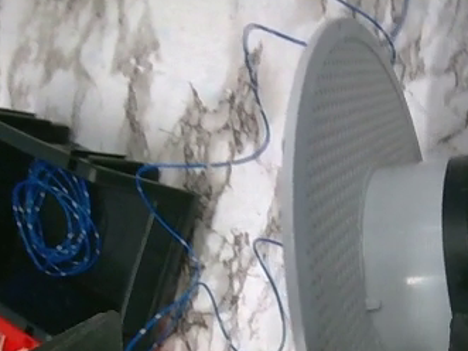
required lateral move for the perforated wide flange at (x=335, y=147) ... right
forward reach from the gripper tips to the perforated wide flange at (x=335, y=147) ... 57 mm
